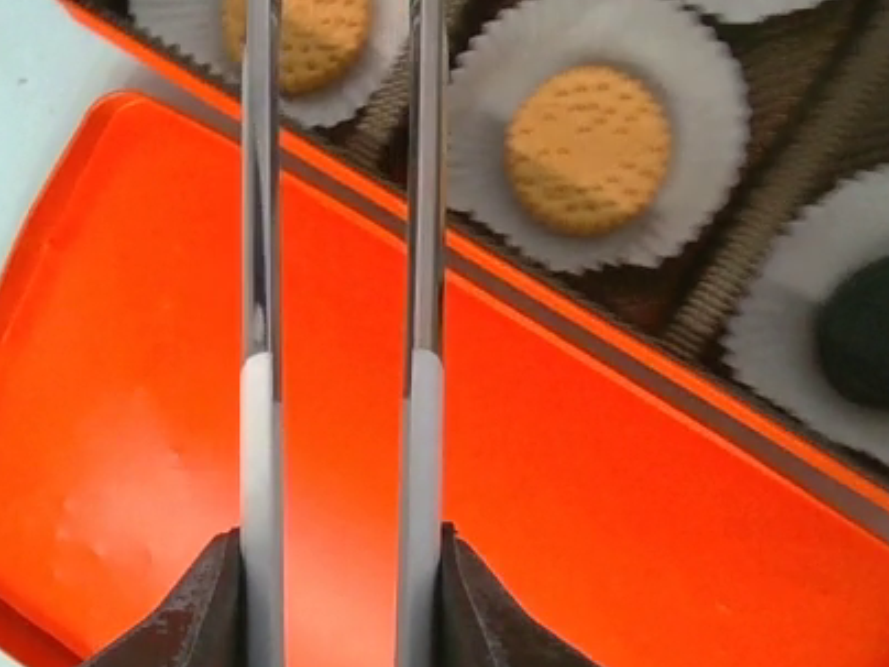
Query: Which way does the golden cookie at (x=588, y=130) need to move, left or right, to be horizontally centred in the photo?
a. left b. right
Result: a
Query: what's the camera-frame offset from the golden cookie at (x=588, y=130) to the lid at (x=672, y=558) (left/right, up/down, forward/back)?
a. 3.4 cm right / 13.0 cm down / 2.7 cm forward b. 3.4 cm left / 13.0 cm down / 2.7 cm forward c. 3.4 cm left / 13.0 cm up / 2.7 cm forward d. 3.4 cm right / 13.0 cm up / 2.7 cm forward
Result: a
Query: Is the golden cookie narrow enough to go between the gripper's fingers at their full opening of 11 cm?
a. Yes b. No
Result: a
